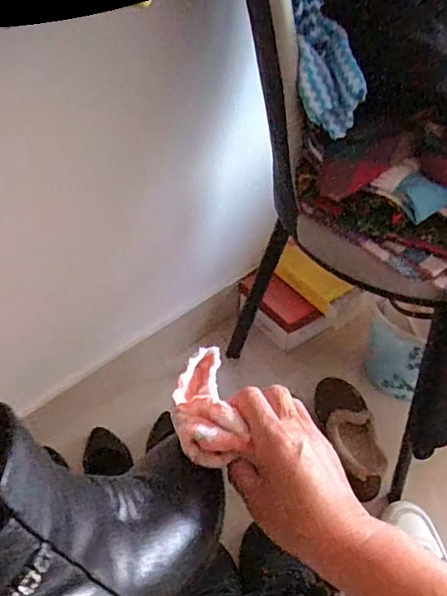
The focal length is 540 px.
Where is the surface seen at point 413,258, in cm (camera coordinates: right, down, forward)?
(22.8, -4.7, 65.7)

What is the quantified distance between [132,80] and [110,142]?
11.5 centimetres

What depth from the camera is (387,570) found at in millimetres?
315

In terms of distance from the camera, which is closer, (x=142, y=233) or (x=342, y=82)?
(x=342, y=82)

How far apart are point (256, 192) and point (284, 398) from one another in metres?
0.75

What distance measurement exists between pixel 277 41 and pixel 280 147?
142 mm

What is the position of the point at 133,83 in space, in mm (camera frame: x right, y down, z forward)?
(-158, -374, 962)

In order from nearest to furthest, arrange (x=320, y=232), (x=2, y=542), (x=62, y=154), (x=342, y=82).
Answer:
1. (x=2, y=542)
2. (x=342, y=82)
3. (x=320, y=232)
4. (x=62, y=154)

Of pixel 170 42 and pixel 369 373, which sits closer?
pixel 170 42

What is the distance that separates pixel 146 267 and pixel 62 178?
0.23m

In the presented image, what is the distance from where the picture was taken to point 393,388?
1.04 metres

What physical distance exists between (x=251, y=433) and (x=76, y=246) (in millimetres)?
772

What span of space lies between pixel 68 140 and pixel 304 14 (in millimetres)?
519

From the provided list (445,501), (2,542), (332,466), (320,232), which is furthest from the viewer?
(445,501)

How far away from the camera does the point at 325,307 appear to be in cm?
109.1

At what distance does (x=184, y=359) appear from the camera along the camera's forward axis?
111.2 cm

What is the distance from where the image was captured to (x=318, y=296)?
1093 millimetres

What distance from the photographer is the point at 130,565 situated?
301 millimetres

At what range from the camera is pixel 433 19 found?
0.62 metres

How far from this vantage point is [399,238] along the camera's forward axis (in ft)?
2.16

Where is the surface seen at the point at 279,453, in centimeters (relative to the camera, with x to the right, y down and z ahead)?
(3.7, 10.4, 36.1)

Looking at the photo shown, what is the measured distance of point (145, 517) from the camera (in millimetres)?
336

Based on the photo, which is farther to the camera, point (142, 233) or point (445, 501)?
point (142, 233)
